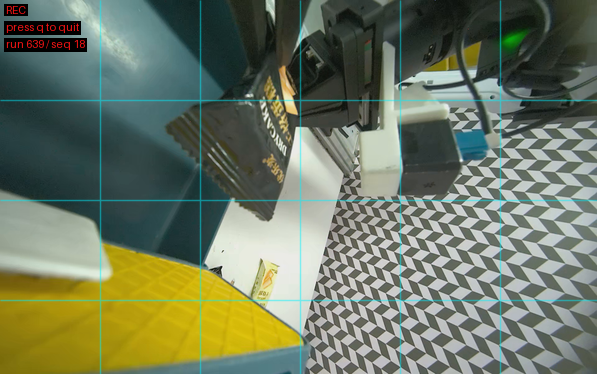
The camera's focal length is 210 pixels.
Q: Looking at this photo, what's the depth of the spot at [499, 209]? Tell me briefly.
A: Close to 497 mm.
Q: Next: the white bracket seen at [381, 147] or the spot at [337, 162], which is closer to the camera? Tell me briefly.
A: That's the white bracket seen at [381, 147].
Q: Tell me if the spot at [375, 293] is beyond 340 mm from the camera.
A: yep
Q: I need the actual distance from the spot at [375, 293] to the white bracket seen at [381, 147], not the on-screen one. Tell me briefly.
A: The distance is about 572 mm.
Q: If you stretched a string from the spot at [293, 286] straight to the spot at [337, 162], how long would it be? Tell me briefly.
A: About 358 mm apart.
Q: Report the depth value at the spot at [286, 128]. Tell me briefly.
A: Depth: 98 mm.
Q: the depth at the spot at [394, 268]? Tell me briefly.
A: The camera is 569 mm from the spot at [394, 268].
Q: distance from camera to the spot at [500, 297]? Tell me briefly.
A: Estimated at 446 mm.
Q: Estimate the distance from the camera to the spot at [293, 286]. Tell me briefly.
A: About 537 mm.
